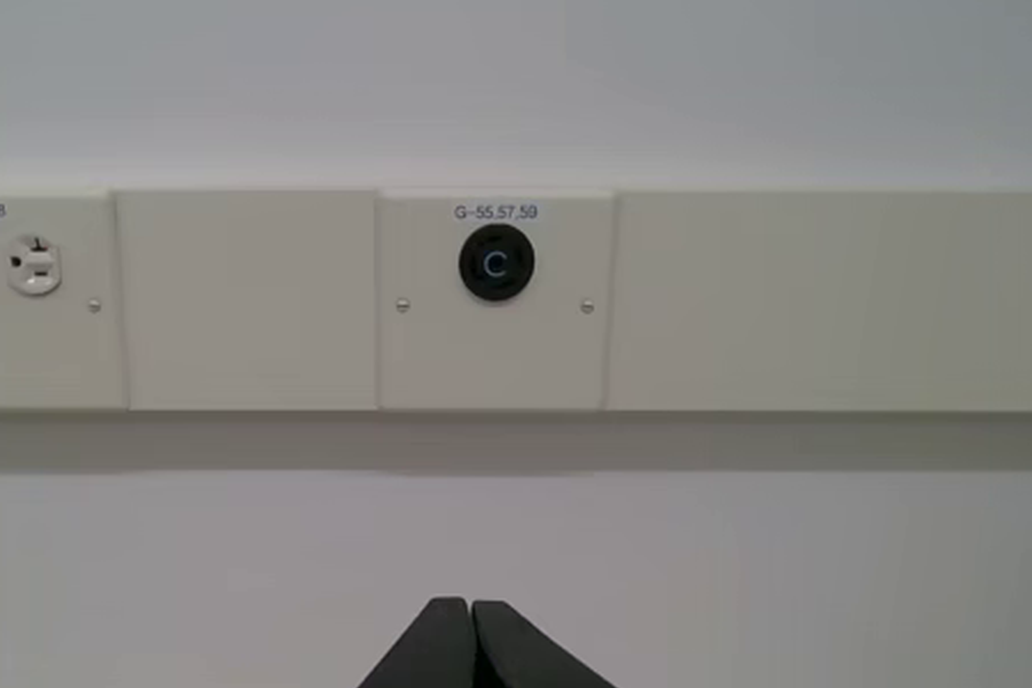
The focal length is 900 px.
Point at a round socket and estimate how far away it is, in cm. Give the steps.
Location: (498, 258)
Opposite edges: (468, 290), (524, 234)
Apparent span = √((524 - 468)² + (290 - 234)²) = 79 px
True span ≈ 4.0 cm
Depth = focal length · true span / apparent span = 900 · 4.0 / 79 = 45.6 cm
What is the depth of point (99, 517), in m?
0.551
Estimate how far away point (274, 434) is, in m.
0.537
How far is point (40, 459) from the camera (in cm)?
53.8
